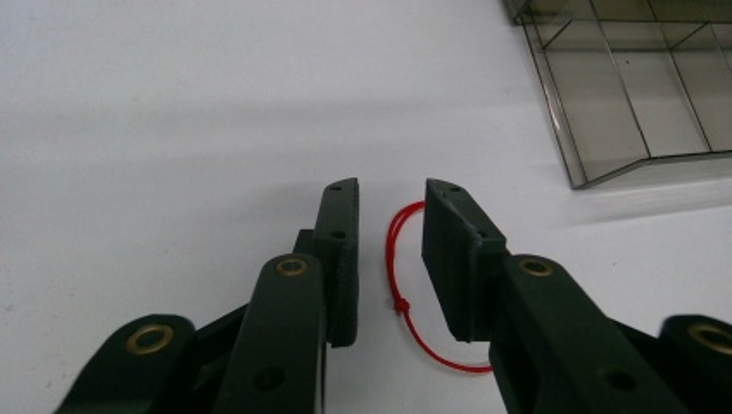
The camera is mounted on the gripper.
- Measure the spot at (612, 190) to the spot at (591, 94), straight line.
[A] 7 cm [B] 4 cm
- [B]
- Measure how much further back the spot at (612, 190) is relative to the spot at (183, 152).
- 3 cm
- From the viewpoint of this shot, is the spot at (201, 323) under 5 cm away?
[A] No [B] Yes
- [A]
